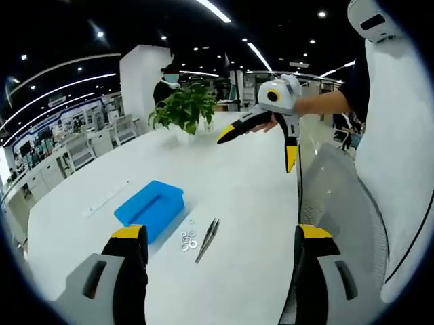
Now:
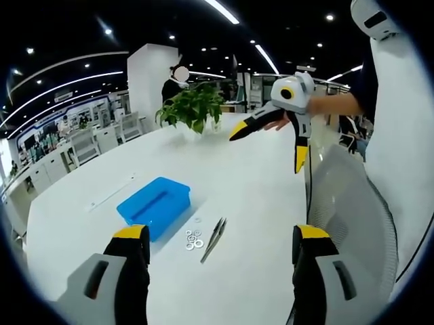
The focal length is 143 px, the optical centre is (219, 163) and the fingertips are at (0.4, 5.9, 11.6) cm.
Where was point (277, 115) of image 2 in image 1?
[264, 117]
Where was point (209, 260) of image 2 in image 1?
[204, 260]
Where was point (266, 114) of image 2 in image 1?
[253, 116]
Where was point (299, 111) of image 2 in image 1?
[286, 112]
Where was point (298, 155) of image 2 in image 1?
[288, 154]
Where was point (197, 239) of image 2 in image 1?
[192, 240]
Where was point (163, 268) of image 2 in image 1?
[160, 269]
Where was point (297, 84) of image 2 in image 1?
[283, 86]
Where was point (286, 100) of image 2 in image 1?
[273, 102]
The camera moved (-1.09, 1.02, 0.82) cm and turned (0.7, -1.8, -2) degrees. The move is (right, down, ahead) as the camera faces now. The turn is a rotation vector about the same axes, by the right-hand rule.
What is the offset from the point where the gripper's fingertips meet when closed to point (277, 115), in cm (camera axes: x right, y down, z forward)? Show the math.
In image 1: (264, 117)
Lens distortion: small
Without the rotation = (264, 117) rotated by (-0.7, 1.8, 2) degrees = (270, 120)
Shift in x = 270 - 277 = -7 px, too small to triangulate
Depth by eye ~ 27.3 cm
Right of the camera ~ 12.0 cm
Down from the camera ~ -10.1 cm
From the fingertips = (right, down, depth) - fingertips = (12.0, -10.1, 27.3) - (0.4, 5.9, 11.6) = (11.6, -16.0, 15.7) cm
Would closing now pinch that exact spot? no
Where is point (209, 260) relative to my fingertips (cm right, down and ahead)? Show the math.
In image 1: (204, 260)
Lens distortion: too large to triangulate
Depth by eye ~ 22.0 cm
Right of the camera ~ -1.9 cm
Down from the camera ~ 17.9 cm
From the fingertips = (right, down, depth) - fingertips = (-1.9, 17.9, 22.0) - (0.4, 5.9, 11.6) = (-2.3, 12.0, 10.4) cm
Would closing now pinch that exact spot? no
